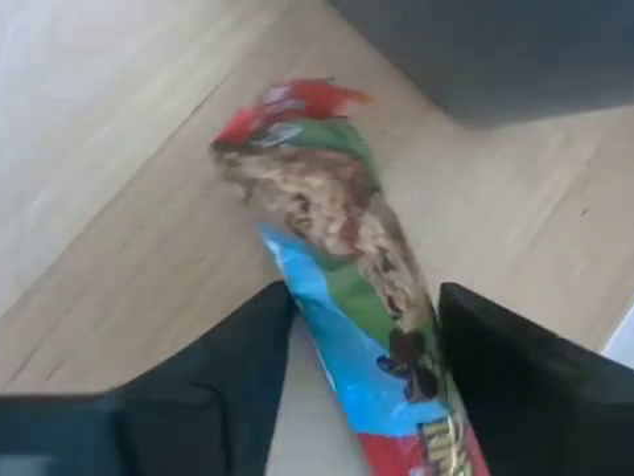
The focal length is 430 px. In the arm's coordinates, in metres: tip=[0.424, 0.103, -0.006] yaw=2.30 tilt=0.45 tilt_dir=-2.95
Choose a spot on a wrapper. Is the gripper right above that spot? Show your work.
Wrapper: at (359, 332)
Where the gripper would land: (366, 310)
Gap right in the image: about -0.008 m
Gap up in the image: about -0.002 m
Image right, in the arm's axes = (cos(yaw), sin(yaw)) = (cos(2.30), sin(2.30)) = (-0.666, 0.746)
Image up, in the arm's axes = (-sin(yaw), cos(yaw)) = (-0.746, -0.666)
Move = gap right * image right + gap up * image up = -0.008 * (-0.666, 0.746) + (-0.002) * (-0.746, -0.666) = (0.007, -0.005) m
Goal = tip + move = (0.424, 0.103) + (0.007, -0.005) = (0.431, 0.098) m
Length of the move = sqrt(0.007^2 + (-0.005)^2) = 0.009 m
Lined up (within 0.02 m)? 0.009 < 0.02, so yes
